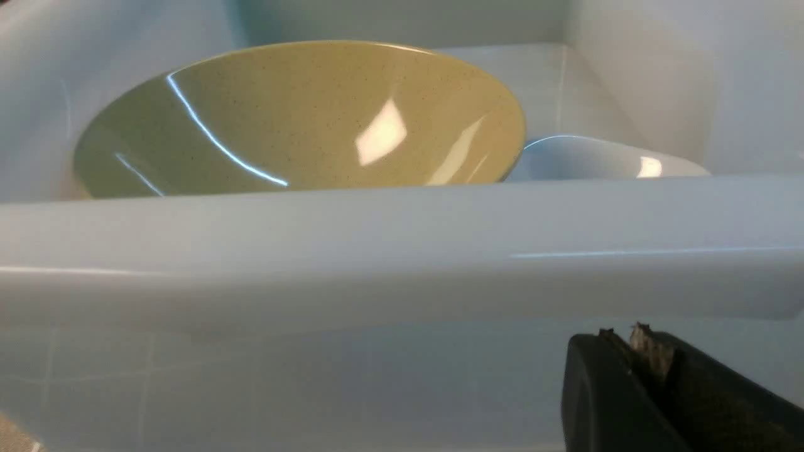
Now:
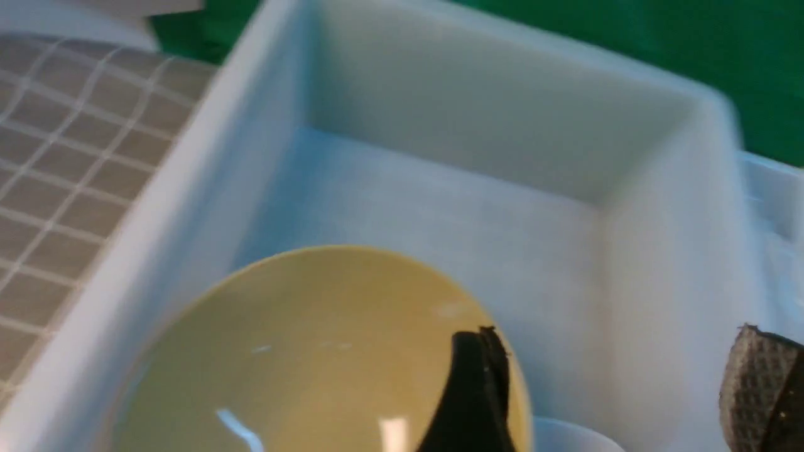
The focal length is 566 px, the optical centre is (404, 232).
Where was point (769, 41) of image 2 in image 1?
out of view
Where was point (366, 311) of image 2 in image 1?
[360, 108]
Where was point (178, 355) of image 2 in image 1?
[166, 120]
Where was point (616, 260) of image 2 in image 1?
[612, 61]
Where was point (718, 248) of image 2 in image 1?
out of view
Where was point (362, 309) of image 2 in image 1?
[355, 107]
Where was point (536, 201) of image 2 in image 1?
[522, 60]
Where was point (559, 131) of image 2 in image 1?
out of view
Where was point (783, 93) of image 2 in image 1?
out of view
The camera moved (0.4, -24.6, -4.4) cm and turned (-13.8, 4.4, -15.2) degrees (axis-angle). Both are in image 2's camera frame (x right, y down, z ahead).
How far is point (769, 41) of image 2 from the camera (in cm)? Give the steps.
Same point in image 1: out of view, so can't triangulate
Depth: about 49.2 cm
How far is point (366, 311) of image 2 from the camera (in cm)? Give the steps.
Same point in image 1: (360, 108)
Lens distortion: small
With the camera's turn undone = (360, 108) rotated by (13.8, -4.4, 15.2) degrees = (367, -60)
Shift in y = -60 - 311 = -371 px
Pixels from centre = -60 - 232 = -292 px
Depth = (focal length * move down - pixels from centre * move ahead) / shift = (566 * (-24.6) - (-292) * (-4.4)) / (-371) = (-13923.6 - 1284.8) / (-371) = -15208.4 / (-371) = 41.0 cm
